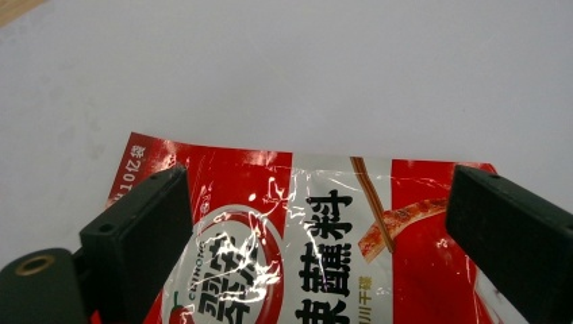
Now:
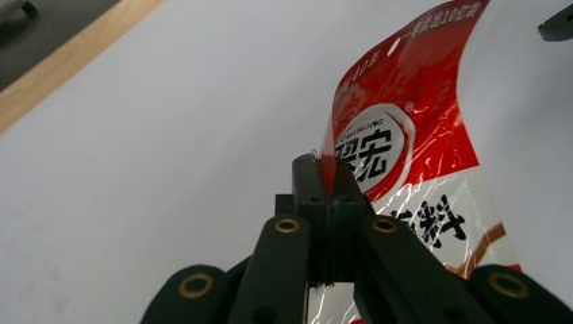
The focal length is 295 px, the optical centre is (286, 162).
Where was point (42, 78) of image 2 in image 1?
out of view
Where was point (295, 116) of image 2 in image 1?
[362, 14]
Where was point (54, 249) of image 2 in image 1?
[96, 103]
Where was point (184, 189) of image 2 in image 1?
[233, 67]
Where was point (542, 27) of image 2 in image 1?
moved
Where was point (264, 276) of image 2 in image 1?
on the gripper
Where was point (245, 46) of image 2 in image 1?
out of view
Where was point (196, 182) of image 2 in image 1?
[246, 63]
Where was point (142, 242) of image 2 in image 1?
[183, 109]
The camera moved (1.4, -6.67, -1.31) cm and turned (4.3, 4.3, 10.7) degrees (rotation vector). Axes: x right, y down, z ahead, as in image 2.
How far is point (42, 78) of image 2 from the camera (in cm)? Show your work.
Match in image 1: out of view, so can't triangulate
Depth ~ 33.7 cm
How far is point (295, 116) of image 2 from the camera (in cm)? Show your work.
Match in image 1: (362, 14)
Lens distortion: small
With the camera's turn undone = (362, 14) rotated by (-4.3, -4.3, -10.7) degrees = (311, 33)
Shift in y = 33 - 116 = -83 px
Pixels from centre = 33 - 162 = -129 px
Depth = (focal length * move down - pixels from centre * move ahead) / shift = (295 * (-6.67) - (-129) * (-1.31)) / (-83) = (-1967.65 - 168.99) / (-83) = -2136.64 / (-83) = 25.7 cm
